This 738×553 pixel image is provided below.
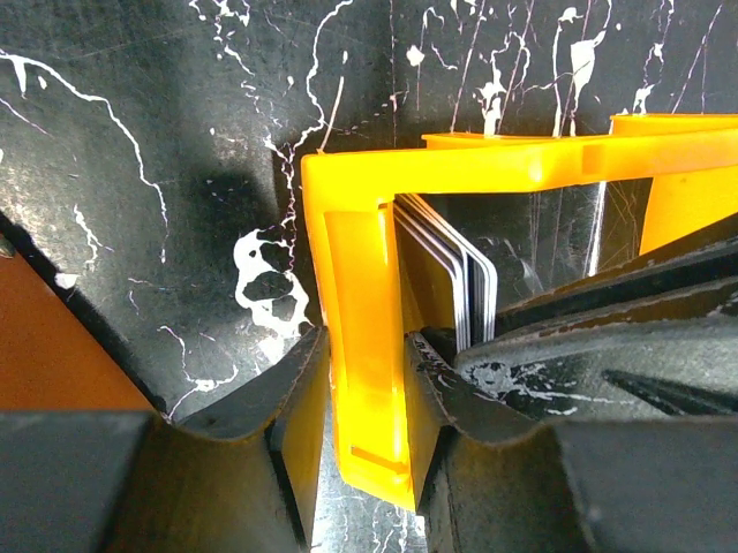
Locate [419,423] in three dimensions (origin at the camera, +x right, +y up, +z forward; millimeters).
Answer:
(10, -31, 97)

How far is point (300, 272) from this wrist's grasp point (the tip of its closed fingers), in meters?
0.037

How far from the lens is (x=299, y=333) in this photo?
17.4 cm

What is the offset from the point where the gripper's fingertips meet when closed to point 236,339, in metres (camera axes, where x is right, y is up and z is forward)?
(-0.047, -0.002, 0.015)

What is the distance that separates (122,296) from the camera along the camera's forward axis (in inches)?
5.67

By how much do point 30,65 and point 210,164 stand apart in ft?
0.165

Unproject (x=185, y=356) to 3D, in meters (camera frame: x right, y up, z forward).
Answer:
(-0.066, -0.027, 0.158)

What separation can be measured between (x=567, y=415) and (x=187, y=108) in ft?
0.435

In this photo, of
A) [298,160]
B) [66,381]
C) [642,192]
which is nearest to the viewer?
[66,381]

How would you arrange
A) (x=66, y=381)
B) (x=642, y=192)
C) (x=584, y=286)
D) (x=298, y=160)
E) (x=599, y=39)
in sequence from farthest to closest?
(x=642, y=192)
(x=599, y=39)
(x=298, y=160)
(x=66, y=381)
(x=584, y=286)

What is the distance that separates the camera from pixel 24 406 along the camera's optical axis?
110mm

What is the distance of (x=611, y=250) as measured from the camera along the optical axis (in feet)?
0.738

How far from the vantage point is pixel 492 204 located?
0.190m

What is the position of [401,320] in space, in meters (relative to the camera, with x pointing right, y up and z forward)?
(0.009, -0.012, 0.136)

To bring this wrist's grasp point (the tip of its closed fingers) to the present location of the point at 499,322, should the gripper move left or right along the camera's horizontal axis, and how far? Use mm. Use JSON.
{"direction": "right", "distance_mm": 36}

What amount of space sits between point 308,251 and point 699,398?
12.3cm

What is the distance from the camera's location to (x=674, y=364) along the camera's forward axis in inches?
2.98

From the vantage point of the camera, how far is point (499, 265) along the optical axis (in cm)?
20.1

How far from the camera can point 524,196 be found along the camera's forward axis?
19.5 cm

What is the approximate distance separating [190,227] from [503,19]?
137 mm

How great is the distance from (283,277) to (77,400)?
0.073 metres

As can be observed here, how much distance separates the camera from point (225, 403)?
83 mm

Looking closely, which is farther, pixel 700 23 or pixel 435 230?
pixel 700 23

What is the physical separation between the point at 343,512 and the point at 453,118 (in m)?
0.183

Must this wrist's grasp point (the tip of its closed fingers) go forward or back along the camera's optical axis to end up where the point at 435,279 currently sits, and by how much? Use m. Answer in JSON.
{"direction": "back", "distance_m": 0.022}

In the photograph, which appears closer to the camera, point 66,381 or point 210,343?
point 66,381

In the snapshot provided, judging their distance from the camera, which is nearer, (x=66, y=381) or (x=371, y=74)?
(x=66, y=381)
